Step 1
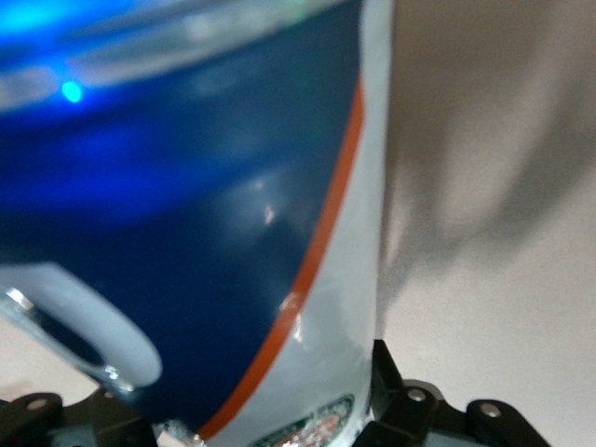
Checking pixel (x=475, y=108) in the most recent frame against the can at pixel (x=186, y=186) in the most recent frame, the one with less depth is pixel (x=475, y=108) in the most recent frame.
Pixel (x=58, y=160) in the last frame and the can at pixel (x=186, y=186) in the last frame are 2.2 inches apart.
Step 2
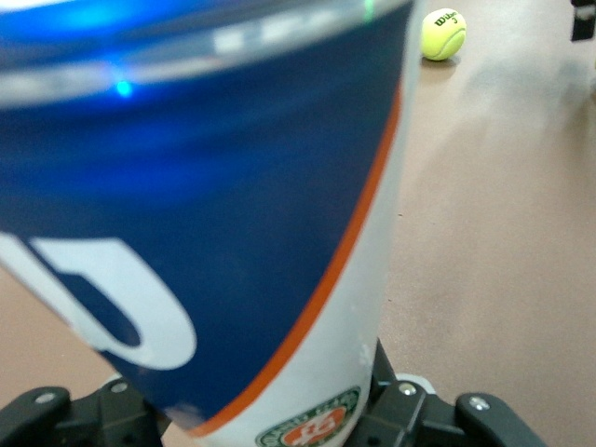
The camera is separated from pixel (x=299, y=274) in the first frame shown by 7.1 inches.
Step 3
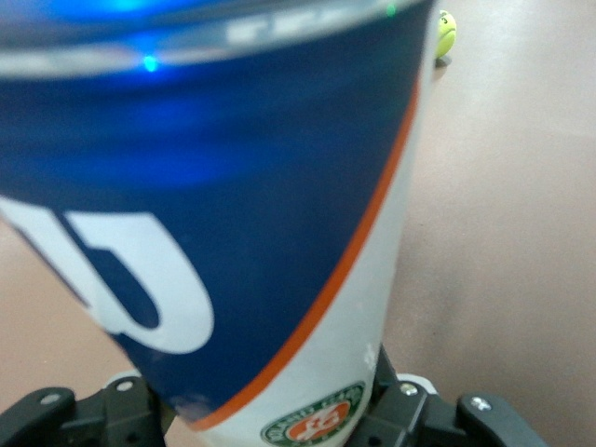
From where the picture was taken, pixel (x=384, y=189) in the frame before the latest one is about 2.9 inches away.
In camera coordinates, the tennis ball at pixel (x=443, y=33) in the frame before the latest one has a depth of 19.7 inches.
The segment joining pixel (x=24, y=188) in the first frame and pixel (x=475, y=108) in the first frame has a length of 7.0 inches.
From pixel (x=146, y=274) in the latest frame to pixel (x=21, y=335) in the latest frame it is 10.6 inches.
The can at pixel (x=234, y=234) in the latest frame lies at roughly 2.0 inches from the camera.
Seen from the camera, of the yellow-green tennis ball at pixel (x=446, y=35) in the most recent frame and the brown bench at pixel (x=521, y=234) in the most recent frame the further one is the yellow-green tennis ball.
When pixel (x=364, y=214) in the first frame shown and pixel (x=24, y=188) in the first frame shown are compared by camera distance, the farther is pixel (x=24, y=188) in the first frame shown.
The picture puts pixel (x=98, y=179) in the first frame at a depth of 6.1 inches.
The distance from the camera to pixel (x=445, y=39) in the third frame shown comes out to 20.1 inches.
